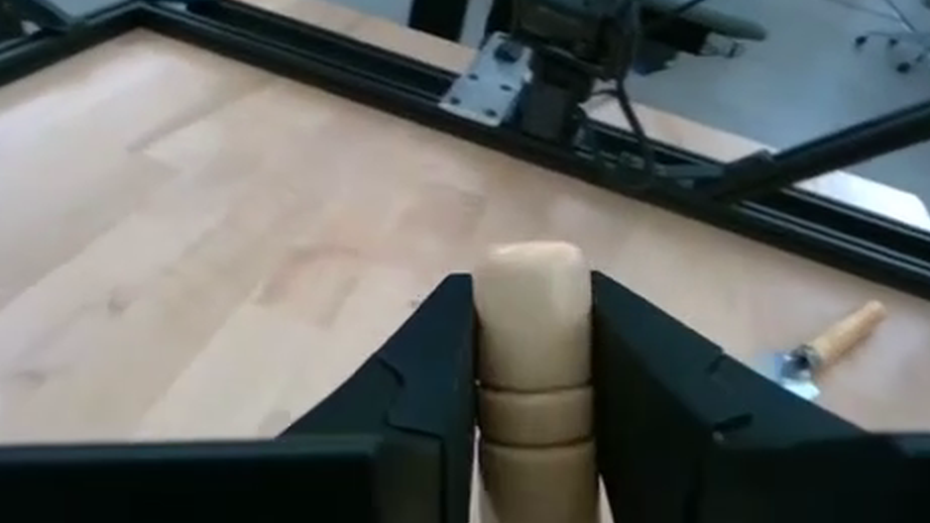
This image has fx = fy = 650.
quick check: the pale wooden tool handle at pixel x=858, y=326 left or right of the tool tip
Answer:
right
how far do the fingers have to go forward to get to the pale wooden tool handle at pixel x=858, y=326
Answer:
10.5 inches
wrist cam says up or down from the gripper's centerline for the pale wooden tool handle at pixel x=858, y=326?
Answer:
down
